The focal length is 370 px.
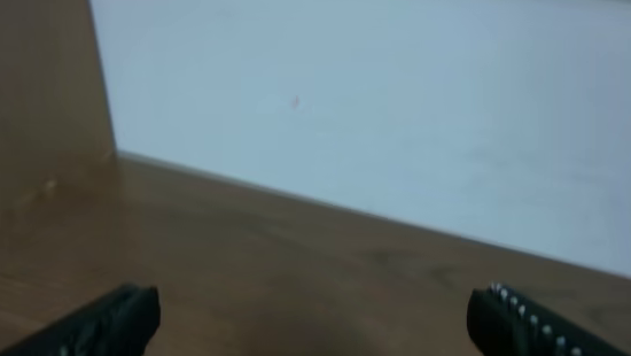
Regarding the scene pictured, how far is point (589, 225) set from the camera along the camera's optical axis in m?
0.543

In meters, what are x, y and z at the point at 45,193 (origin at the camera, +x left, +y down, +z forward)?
(0.422, 0.024, 0.580)

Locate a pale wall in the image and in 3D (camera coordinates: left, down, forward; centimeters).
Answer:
(406, 117), at (-13.2, -8.7, 53.9)

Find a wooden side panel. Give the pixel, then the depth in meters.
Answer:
(16,71), 0.504 meters

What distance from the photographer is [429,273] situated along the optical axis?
0.520 metres

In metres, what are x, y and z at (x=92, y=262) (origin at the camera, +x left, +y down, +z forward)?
(0.283, 0.107, 0.471)

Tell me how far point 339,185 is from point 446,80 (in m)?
0.232

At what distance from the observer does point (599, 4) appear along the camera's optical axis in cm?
42.5

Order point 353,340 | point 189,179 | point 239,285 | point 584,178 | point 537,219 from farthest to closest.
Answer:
1. point 189,179
2. point 537,219
3. point 584,178
4. point 239,285
5. point 353,340

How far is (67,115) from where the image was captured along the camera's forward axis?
23.33 inches

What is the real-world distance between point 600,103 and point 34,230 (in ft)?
2.525

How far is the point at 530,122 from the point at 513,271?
0.217 m

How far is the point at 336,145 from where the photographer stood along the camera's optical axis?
0.588m

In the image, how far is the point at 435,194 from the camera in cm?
58.3

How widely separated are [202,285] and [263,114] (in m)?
0.277

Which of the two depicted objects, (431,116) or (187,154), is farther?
(187,154)

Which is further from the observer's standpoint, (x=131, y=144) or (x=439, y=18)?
(x=131, y=144)

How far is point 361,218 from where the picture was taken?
2.019ft

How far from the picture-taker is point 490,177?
54.8 centimetres
